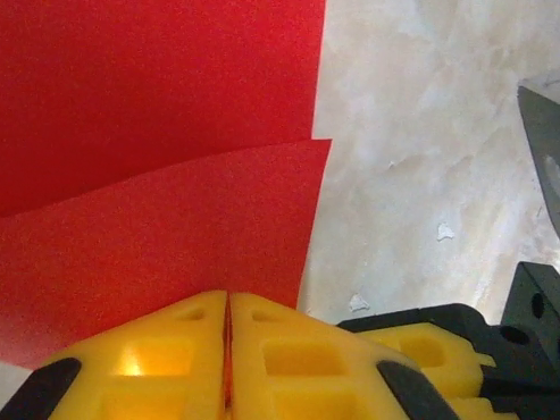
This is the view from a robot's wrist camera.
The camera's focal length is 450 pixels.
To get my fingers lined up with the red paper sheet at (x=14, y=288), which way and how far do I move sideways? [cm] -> Best guess: 3.2 centimeters to the left.
